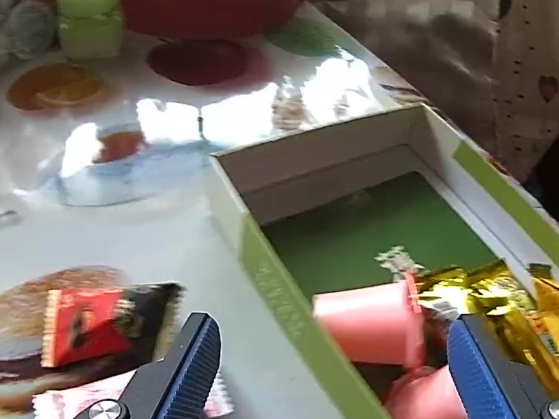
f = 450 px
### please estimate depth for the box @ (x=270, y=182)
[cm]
The camera is 24.0 centimeters from the box @ (x=270, y=182).

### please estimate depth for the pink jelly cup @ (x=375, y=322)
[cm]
The camera is 16.7 centimeters from the pink jelly cup @ (x=375, y=322).

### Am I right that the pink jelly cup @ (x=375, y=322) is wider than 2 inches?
no

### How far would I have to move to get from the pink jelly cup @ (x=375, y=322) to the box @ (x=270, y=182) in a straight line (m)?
Approximately 0.106 meters.

